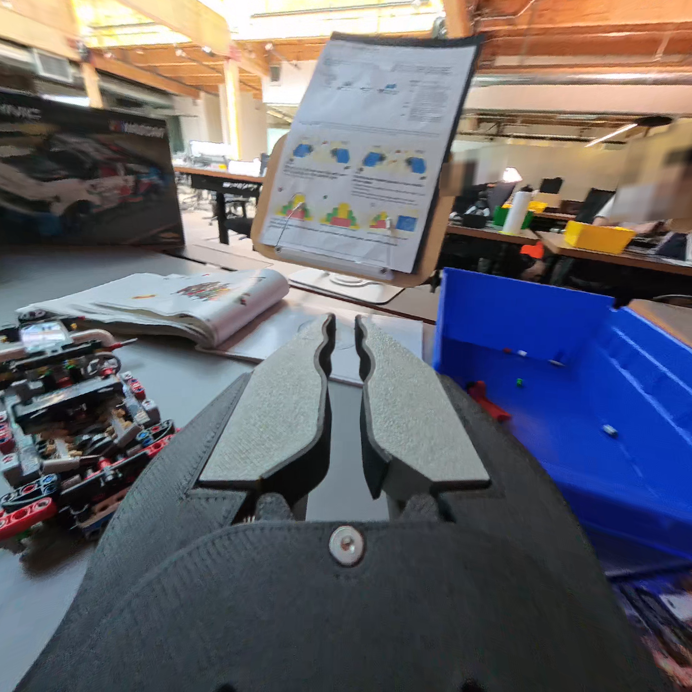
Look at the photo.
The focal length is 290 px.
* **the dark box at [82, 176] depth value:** 60 centimeters
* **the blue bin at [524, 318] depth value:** 40 centimeters
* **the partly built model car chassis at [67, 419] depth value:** 20 centimeters
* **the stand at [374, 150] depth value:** 50 centimeters
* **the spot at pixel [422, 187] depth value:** 48 centimeters
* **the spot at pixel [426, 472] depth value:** 7 centimeters
